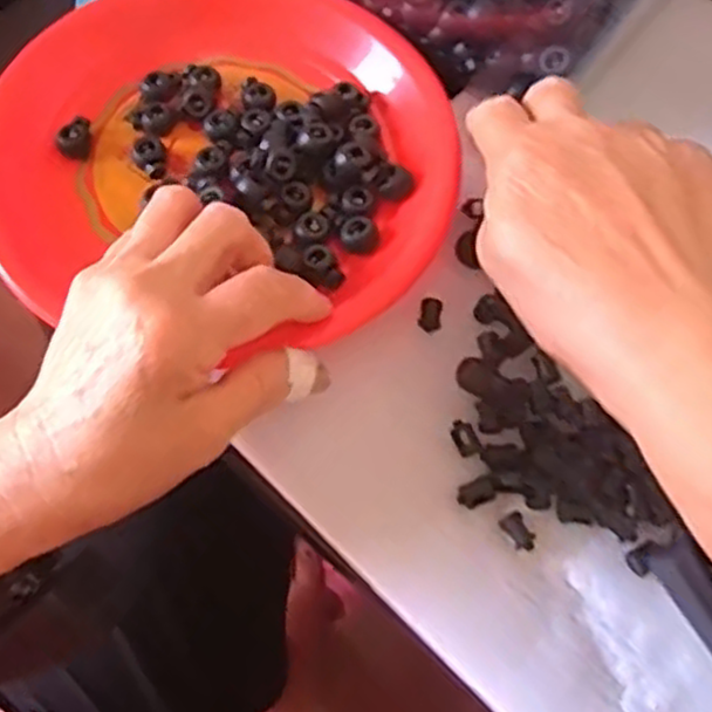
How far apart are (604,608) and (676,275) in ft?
0.47

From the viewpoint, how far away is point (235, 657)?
570 mm

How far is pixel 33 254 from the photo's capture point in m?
0.38

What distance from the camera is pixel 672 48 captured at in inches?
18.91

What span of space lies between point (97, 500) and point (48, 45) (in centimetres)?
25.1

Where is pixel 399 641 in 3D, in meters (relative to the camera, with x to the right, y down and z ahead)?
(0.037, 0.301, 1.023)

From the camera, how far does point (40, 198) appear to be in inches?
15.30

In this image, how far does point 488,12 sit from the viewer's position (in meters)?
0.41

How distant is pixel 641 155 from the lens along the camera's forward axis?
306mm

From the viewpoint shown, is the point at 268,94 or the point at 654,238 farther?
the point at 268,94

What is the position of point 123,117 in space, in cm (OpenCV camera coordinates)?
(-12.2, -12.5, 41.0)

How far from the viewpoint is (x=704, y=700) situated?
354 millimetres

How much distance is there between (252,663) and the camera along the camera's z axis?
1.899 feet

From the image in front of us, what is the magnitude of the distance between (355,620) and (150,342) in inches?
31.93

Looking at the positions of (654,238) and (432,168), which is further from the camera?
(432,168)

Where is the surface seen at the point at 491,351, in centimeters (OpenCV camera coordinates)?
(5.6, -0.6, 38.3)

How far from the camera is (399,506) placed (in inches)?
14.04

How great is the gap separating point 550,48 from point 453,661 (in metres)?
0.27

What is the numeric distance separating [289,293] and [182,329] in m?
0.05

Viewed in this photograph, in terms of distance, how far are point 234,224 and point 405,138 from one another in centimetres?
13.2
